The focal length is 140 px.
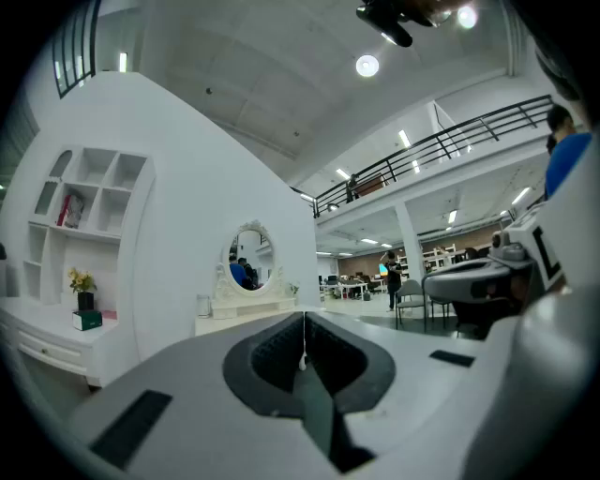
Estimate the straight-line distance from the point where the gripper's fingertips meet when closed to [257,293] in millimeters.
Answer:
1247

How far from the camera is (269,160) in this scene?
5492 millimetres

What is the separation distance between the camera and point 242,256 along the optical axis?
4.132 ft

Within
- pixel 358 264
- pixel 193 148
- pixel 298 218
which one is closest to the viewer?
pixel 193 148

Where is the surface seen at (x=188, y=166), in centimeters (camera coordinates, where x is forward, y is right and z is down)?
(104.8, -108.8, -72.2)

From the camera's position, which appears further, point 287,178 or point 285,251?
point 287,178

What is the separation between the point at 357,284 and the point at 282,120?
6.946 m

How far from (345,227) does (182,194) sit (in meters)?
4.103

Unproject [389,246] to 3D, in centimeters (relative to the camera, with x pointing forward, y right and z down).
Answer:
(635.1, 434.2, 24.4)

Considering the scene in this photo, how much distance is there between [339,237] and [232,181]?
4.149m

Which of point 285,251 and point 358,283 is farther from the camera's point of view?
point 358,283

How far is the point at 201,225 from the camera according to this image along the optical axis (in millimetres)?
1054

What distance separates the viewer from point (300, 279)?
1582 mm

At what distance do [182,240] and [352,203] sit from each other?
11.718ft

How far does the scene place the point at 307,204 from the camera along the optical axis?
2.041m

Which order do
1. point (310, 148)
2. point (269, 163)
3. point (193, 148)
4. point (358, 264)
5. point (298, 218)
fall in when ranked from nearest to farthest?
point (193, 148) < point (298, 218) < point (310, 148) < point (269, 163) < point (358, 264)

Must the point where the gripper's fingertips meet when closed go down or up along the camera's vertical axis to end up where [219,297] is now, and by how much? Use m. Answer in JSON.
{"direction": "down", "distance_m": 0.400}

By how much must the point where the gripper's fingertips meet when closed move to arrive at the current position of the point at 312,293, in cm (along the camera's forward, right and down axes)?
(154.2, 12.1, 59.0)

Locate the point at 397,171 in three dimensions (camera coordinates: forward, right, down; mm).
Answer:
(3147, 2586, -1896)

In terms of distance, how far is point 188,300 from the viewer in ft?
2.837

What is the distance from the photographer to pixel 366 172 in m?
3.548

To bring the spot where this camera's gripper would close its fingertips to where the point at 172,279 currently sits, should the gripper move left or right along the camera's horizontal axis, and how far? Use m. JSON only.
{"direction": "left", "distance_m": 0.984}

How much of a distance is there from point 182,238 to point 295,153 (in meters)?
5.717

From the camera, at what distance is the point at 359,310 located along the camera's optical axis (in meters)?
3.850

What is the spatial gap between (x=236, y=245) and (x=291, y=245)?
24.21 inches

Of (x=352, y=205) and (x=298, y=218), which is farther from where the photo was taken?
(x=352, y=205)

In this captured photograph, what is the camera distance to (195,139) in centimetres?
111.1
